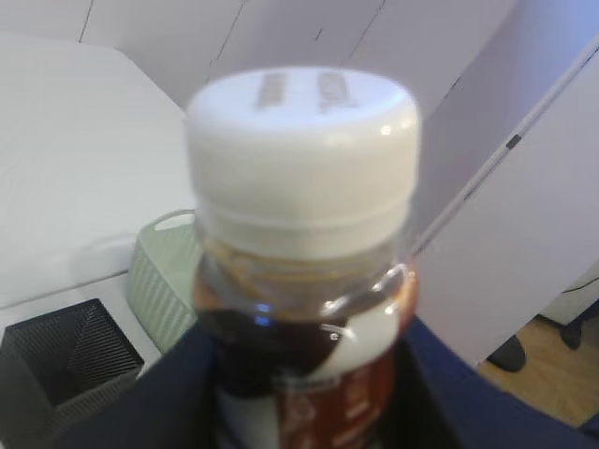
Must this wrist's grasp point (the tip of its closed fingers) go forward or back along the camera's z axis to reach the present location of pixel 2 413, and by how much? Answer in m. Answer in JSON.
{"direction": "forward", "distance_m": 0.241}

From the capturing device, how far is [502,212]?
1.339 meters

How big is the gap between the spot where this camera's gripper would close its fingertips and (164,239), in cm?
46.5

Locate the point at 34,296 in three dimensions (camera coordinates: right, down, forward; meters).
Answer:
(-0.277, 0.090, 0.484)

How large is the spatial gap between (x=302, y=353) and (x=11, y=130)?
73.4 centimetres

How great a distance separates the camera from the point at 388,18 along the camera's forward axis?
1325 mm

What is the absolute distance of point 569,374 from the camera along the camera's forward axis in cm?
251.1

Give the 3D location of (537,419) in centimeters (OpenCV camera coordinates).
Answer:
(3.5, 3.1, 6.9)

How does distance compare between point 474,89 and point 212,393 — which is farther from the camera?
point 474,89

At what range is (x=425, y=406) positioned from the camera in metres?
0.079

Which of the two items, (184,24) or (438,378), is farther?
(184,24)

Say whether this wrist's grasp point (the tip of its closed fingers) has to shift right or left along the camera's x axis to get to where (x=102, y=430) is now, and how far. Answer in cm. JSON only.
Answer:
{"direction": "left", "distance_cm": 3.0}

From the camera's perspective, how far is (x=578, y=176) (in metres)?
1.228

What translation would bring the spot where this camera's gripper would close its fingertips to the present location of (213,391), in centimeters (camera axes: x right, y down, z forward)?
(-1.9, 0.3, -3.2)

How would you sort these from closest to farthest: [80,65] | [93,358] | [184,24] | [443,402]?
[443,402] < [93,358] < [80,65] < [184,24]

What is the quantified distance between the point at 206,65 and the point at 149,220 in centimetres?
66.7

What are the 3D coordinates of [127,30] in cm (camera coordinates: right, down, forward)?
(-38.1, -39.6, 102.7)

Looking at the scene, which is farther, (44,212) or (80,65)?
(80,65)

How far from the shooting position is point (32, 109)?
72.9 cm

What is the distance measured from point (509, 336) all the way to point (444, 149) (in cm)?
64.6

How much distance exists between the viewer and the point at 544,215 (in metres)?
1.301

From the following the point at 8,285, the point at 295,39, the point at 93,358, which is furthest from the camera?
the point at 295,39

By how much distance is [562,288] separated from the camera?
4.555 ft

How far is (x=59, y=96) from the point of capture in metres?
0.796

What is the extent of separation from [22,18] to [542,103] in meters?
1.184

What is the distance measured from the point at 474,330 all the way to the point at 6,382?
4.819 ft

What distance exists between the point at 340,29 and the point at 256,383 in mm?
1380
